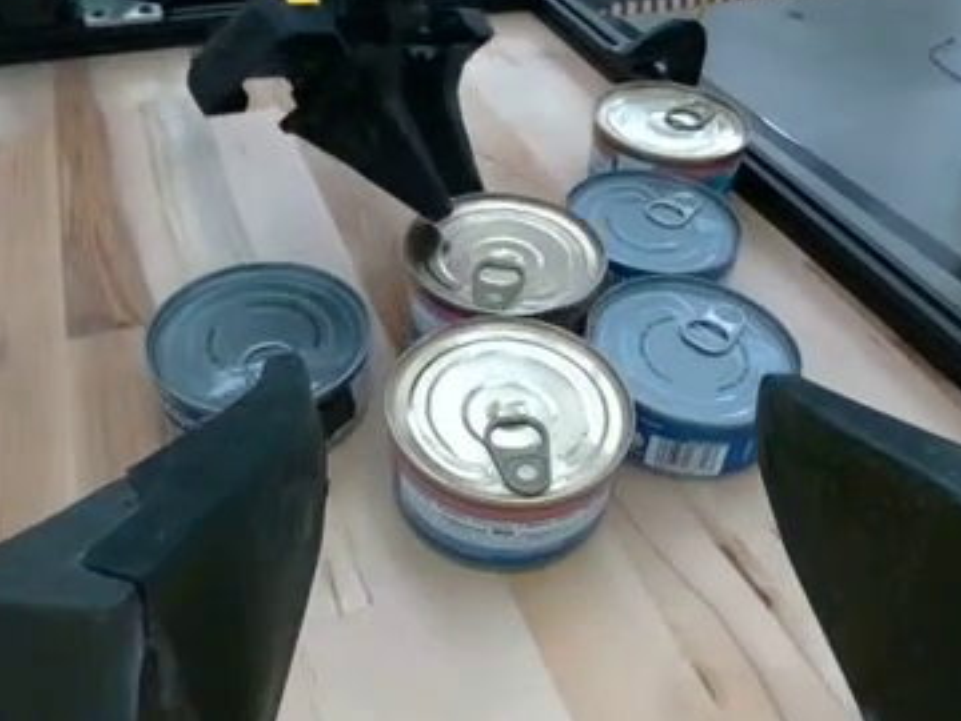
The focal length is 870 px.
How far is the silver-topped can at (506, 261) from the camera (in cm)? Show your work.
True size: about 8.5 cm
Endpoints: (407, 267), (604, 257)
Size in pixels = sqrt((604 - 407)^2 + (267 - 257)^2) = 197 px
Depth = focal length * true size / size in pixels = 870 * 8.5 / 197 = 37.5 cm
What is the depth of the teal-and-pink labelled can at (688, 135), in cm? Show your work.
True size: about 8.2 cm
Endpoints: (592, 121), (745, 144)
Size in pixels = sqrt((745 - 592)^2 + (144 - 121)^2) = 155 px
Depth = focal length * true size / size in pixels = 870 * 8.2 / 155 = 46.0 cm
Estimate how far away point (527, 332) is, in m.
0.326
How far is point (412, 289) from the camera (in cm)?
36.2
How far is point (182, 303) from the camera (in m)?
0.347
